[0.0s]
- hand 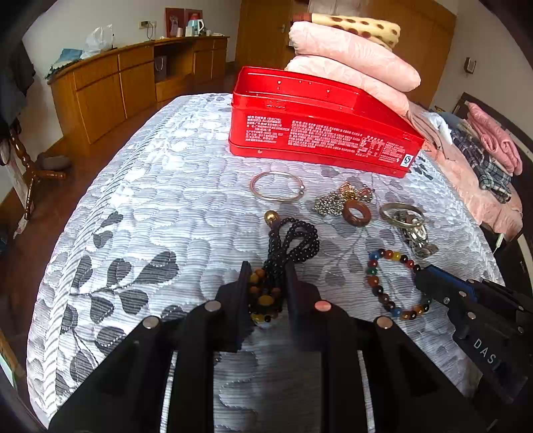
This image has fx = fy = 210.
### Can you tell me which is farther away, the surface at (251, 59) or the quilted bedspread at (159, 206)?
surface at (251, 59)

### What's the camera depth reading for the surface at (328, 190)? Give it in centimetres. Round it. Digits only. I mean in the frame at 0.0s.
20

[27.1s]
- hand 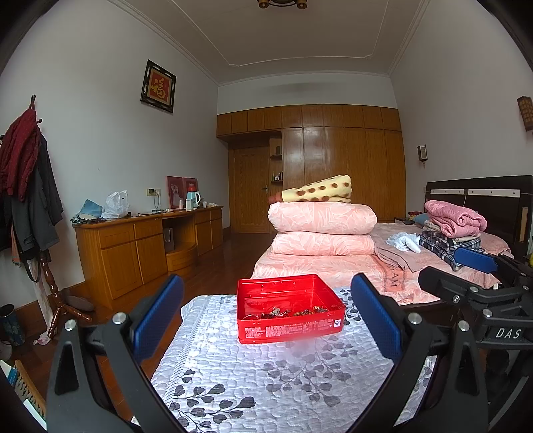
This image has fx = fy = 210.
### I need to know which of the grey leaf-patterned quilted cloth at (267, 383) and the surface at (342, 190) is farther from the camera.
surface at (342, 190)

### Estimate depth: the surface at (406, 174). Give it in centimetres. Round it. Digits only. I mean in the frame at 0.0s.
26

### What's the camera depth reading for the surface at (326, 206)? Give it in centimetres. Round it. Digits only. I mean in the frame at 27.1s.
118

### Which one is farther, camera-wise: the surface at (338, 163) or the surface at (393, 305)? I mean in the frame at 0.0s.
surface at (338, 163)

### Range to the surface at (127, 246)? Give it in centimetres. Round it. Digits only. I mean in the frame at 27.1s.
140

